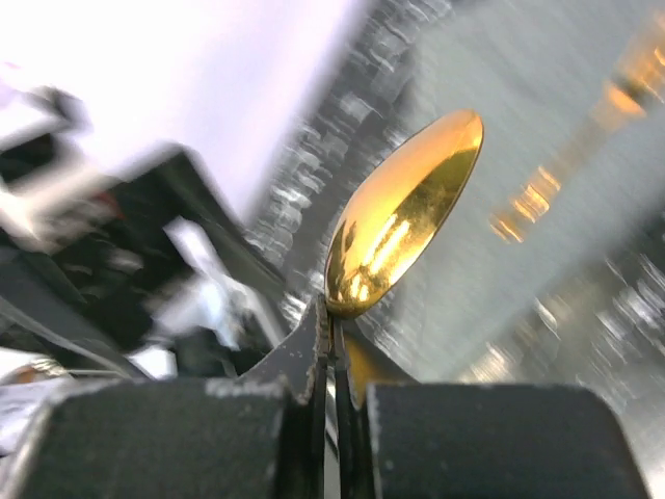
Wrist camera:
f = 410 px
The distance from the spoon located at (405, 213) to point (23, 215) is 23.0 centimeters.
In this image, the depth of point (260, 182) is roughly 75.1 centimeters.
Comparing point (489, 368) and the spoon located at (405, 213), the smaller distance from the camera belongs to the spoon located at (405, 213).
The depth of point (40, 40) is 50.6 centimeters.
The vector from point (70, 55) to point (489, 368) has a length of 63.3 centimeters.
